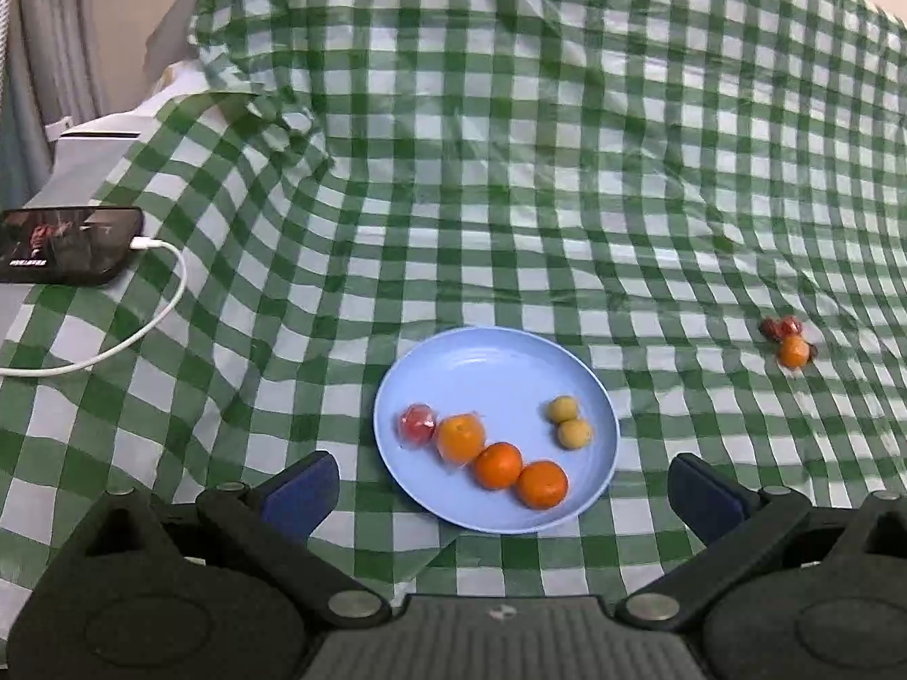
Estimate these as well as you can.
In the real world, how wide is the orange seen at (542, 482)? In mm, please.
Just about 38 millimeters.
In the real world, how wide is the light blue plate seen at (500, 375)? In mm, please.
Just about 201 millimeters.
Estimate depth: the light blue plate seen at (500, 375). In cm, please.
It's roughly 45.7 centimeters from the lens.
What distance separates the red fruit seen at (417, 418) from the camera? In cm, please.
38.6 centimeters.
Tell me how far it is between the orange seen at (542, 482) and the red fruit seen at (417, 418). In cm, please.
Roughly 10.8 centimeters.
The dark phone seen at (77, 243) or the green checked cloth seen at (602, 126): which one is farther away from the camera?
That would be the green checked cloth.
